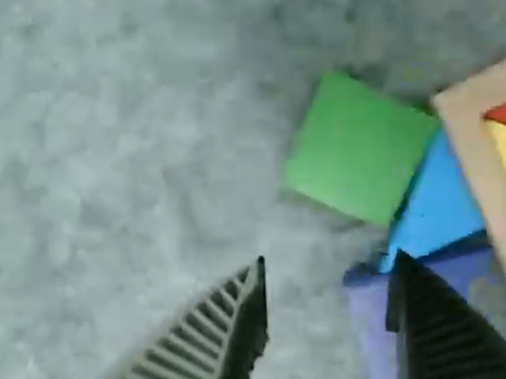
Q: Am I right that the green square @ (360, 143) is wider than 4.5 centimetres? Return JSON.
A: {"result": false}
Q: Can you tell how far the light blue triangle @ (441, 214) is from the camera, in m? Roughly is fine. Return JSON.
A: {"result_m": 0.16}
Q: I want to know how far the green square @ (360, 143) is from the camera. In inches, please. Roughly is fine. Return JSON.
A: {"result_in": 6}
